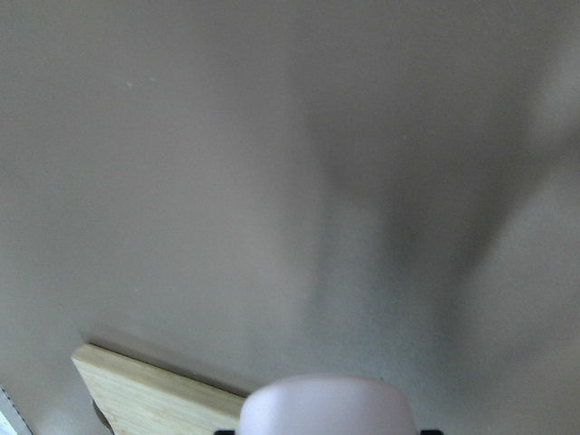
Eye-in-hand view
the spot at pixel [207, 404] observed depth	32.3cm
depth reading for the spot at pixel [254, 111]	17.8cm
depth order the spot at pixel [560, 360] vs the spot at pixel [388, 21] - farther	The spot at pixel [560, 360]
